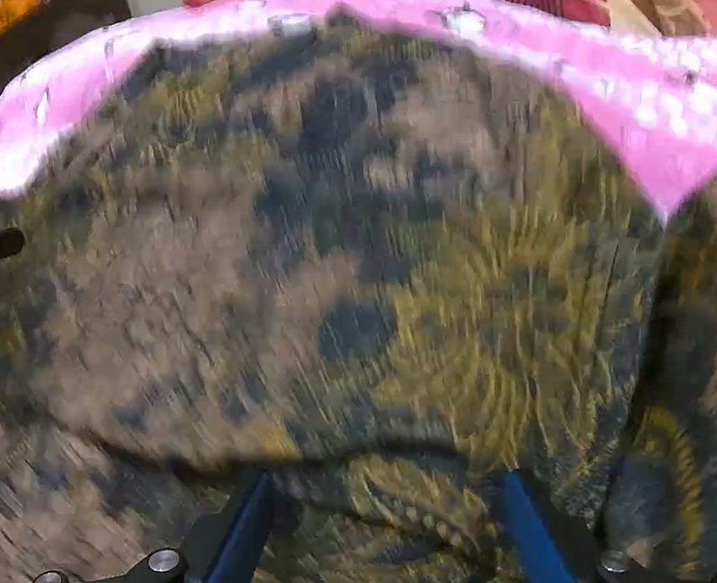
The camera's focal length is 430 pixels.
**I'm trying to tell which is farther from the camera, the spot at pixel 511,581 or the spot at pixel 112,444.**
the spot at pixel 112,444

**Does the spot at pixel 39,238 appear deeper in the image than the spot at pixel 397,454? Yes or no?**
yes

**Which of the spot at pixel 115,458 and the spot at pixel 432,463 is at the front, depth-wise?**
the spot at pixel 432,463

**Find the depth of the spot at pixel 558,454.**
0.103 metres

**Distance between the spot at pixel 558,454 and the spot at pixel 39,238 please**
0.296 metres

